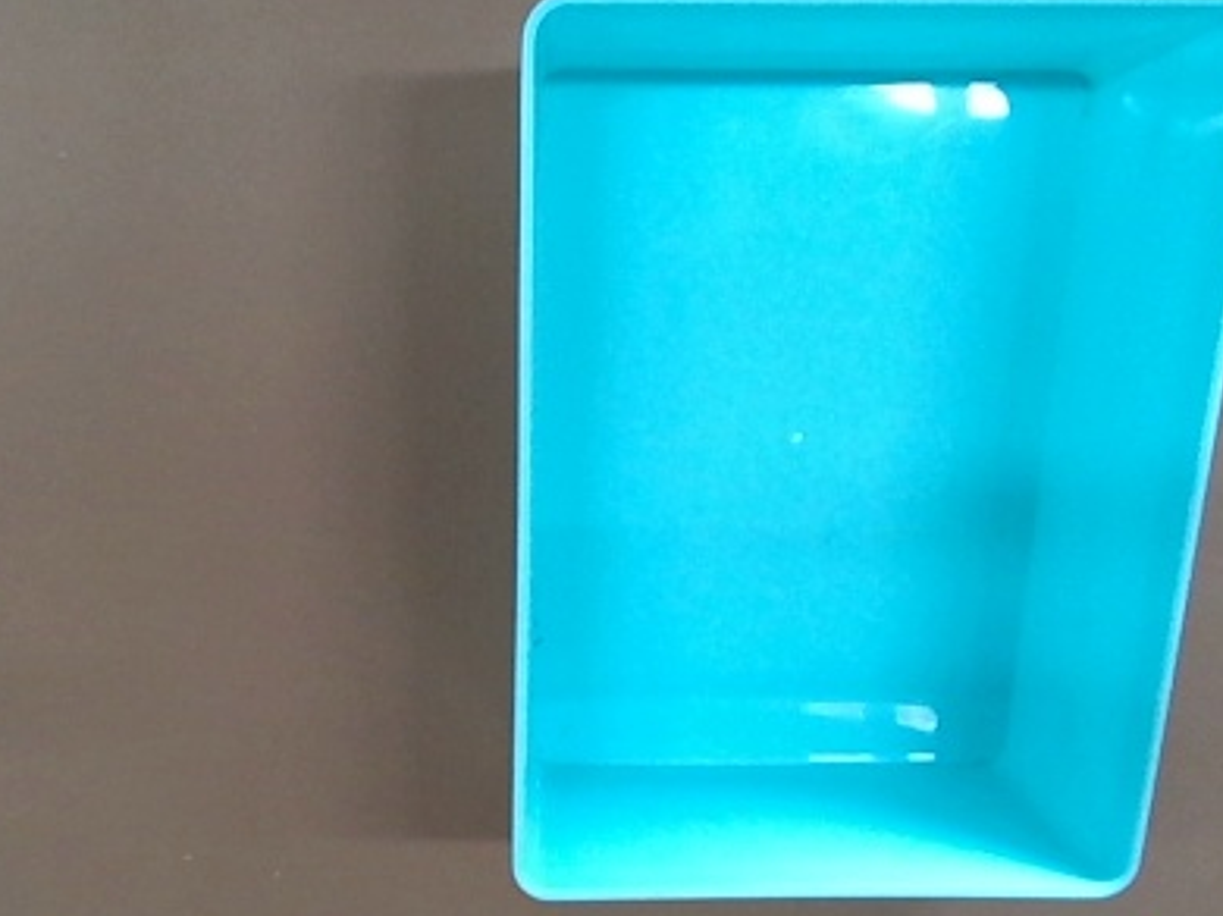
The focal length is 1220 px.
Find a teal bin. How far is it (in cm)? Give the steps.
Location: (879, 261)
Endpoints: (522, 439), (1208, 450)
Apparent size = √((1208 - 522)² + (450 - 439)²) = 686 px
Real size ≈ 25.6 cm
Depth = focal length · real size / apparent size = 1220 · 25.6 / 686 = 45.5 cm
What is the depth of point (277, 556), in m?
0.534
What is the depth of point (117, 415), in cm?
51.7
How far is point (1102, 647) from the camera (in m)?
0.480
